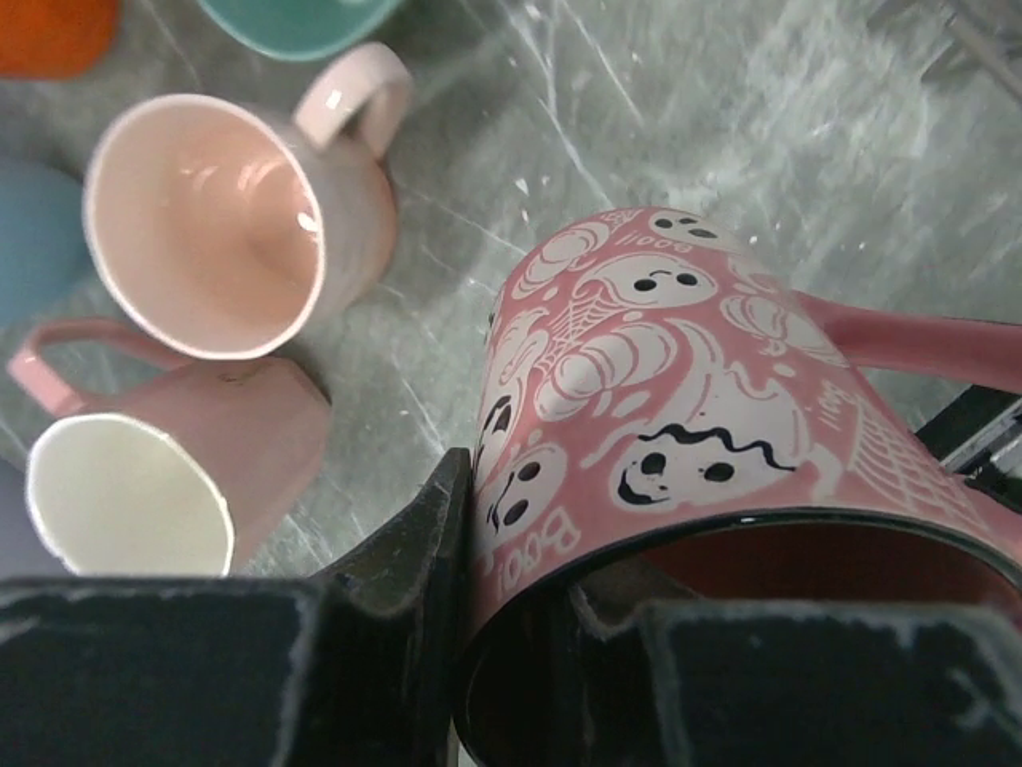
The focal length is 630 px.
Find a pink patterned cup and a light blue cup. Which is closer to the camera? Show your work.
Pink patterned cup: pixel (676, 398), depth ≈ 9.0 cm
Light blue cup: pixel (43, 251), depth ≈ 26.8 cm
Compare the depths: 9.0 < 26.8
Answer: pink patterned cup
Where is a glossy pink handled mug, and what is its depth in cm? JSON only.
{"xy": [162, 478], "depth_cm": 27.8}
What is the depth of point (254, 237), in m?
0.290
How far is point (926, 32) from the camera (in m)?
0.233
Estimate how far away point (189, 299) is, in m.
0.242
